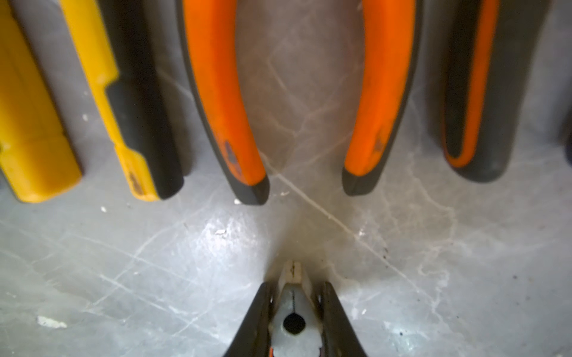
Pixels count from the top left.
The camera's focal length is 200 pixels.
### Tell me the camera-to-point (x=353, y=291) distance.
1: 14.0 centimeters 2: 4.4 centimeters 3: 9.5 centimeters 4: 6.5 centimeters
3

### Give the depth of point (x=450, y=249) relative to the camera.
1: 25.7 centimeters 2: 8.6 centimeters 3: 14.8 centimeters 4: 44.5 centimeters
2

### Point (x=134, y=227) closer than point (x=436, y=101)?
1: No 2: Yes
1

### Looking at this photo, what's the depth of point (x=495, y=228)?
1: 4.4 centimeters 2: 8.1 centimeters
2

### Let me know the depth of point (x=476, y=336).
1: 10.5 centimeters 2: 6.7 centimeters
1

